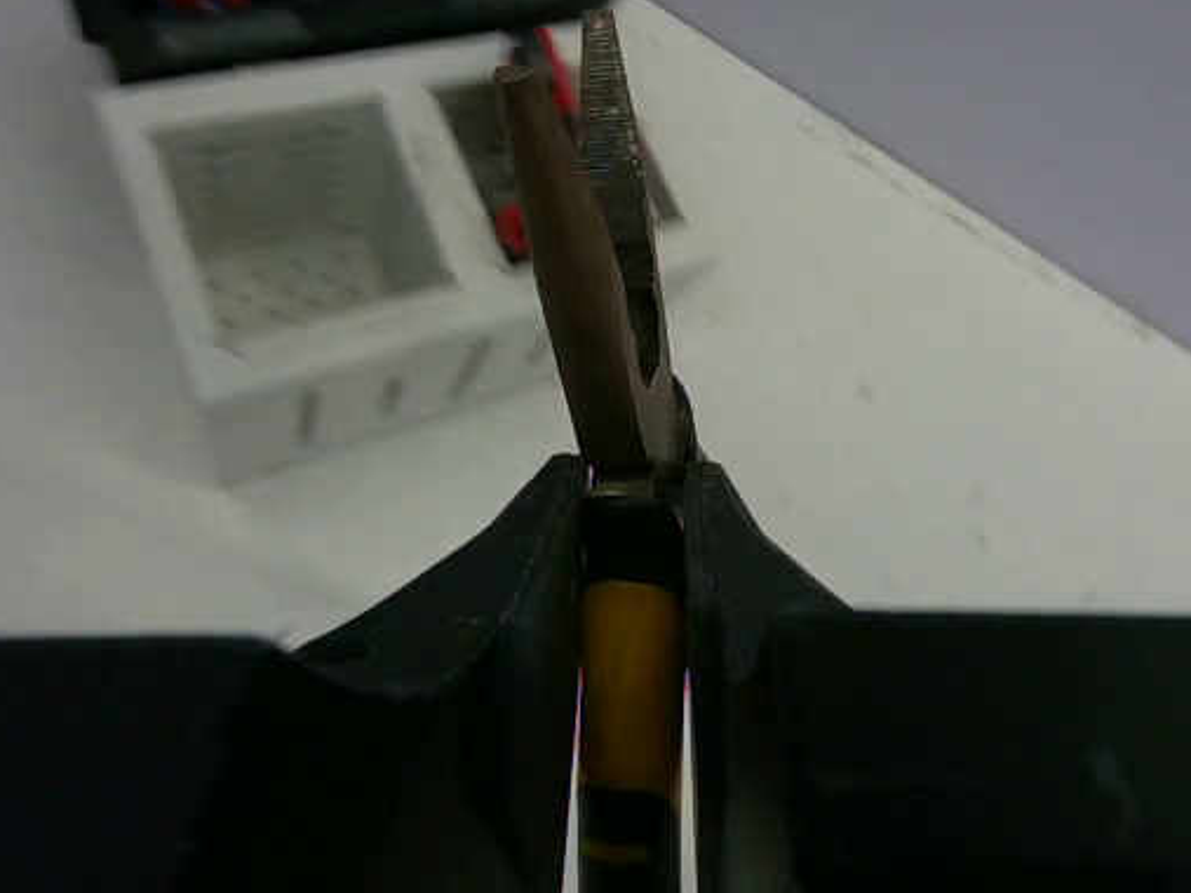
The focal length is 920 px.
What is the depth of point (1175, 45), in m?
0.456
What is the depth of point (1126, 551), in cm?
55.9
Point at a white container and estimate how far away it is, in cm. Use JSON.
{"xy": [318, 344], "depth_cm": 28.2}
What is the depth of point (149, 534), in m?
0.363
